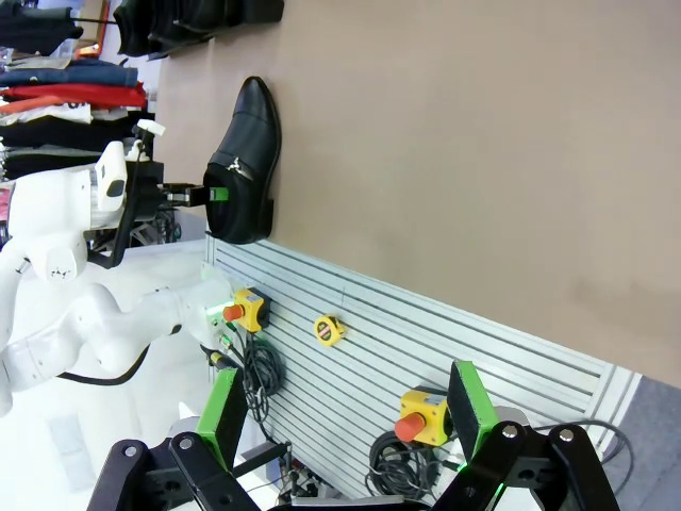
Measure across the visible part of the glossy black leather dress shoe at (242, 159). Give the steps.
Actual size: about 10.2 cm
Edge pixels: (212, 156), (276, 163)
Apparent size = sqrt((276 - 212)^2 + (163 - 156)^2) = 64 px
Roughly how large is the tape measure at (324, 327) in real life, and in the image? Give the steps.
Actual size: about 5.9 cm
Edge pixels: (317, 319), (337, 340)
Apparent size = sqrt((337 - 317)^2 + (340 - 319)^2) = 29 px
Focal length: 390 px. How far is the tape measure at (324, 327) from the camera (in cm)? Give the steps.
Distance from the camera = focal length * actual size / apparent size = 390 * 5.9 / 29 = 79.3 cm
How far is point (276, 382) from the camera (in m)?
0.89
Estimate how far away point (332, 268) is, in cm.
74.6
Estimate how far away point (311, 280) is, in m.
0.79
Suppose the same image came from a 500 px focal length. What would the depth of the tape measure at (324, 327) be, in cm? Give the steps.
Distance from the camera = focal length * actual size / apparent size = 500 * 5.9 / 29 = 101.7 cm
